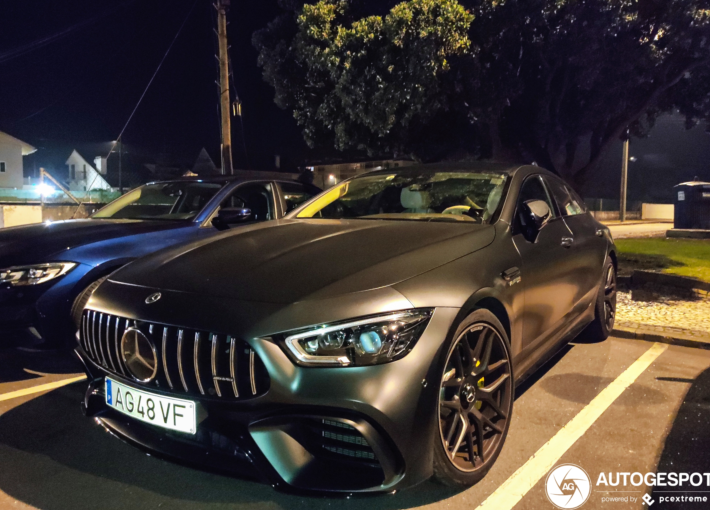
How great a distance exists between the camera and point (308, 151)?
104 ft

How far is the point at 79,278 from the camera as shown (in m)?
3.68

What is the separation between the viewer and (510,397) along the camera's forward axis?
2.61 metres

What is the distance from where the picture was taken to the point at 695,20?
804 centimetres

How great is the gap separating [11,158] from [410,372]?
44378mm

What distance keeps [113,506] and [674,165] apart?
4001cm

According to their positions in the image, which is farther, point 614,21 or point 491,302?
point 614,21

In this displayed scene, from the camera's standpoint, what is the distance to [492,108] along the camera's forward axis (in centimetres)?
947

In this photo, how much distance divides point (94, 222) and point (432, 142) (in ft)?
25.9

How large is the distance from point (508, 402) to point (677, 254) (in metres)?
9.10

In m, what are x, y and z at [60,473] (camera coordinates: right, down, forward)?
(-1.41, 1.05, 2.56)

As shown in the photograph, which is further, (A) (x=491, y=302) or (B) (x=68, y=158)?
(B) (x=68, y=158)

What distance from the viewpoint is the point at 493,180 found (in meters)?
3.44

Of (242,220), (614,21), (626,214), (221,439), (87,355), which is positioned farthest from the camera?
(626,214)

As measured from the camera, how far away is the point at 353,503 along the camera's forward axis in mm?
2332

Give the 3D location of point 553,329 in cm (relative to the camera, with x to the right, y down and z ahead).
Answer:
(127, 48, 340)

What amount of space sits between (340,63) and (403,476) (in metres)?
9.12

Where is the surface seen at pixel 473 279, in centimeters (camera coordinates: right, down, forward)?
(54, 11, 240)

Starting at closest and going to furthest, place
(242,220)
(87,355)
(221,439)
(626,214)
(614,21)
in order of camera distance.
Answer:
(221,439)
(87,355)
(242,220)
(614,21)
(626,214)

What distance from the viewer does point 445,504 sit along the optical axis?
2299 mm

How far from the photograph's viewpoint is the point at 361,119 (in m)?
10.1

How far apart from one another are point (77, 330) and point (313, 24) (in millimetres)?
8627

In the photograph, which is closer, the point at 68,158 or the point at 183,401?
the point at 183,401
